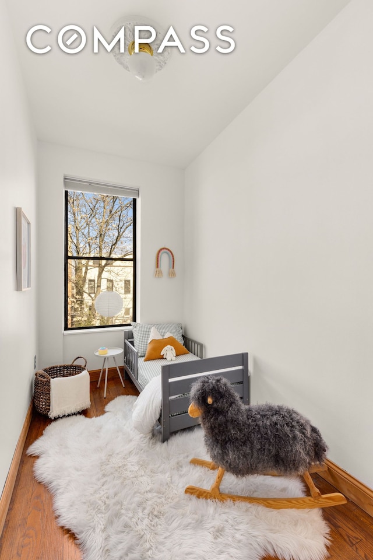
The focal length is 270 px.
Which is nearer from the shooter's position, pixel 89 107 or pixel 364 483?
pixel 364 483

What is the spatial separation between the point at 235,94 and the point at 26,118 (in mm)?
1705

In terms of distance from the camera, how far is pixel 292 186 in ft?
6.17

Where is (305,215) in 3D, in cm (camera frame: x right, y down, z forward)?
(78, -42, 178)

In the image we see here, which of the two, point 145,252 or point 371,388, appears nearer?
point 371,388

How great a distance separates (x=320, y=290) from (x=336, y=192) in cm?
58

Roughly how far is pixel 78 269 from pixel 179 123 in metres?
2.02

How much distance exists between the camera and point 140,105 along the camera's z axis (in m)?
2.36

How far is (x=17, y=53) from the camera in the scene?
182 centimetres

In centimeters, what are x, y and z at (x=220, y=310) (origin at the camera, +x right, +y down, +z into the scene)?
(34, 31, 277)

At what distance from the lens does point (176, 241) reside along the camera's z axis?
142 inches

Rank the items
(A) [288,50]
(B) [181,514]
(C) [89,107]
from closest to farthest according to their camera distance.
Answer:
(B) [181,514]
(A) [288,50]
(C) [89,107]

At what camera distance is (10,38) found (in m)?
1.63

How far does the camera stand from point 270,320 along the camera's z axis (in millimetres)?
2082

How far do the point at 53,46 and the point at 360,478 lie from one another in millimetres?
3173

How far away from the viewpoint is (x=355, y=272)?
148 cm

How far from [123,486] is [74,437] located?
68cm

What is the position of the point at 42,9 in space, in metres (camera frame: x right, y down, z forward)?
(-0.82, -1.54, 1.55)

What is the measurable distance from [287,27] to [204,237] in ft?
6.04

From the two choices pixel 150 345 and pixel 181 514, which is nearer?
pixel 181 514

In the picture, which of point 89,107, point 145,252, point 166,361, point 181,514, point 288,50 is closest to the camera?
point 181,514

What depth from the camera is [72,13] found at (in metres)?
1.59

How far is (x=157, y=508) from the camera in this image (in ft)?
4.59
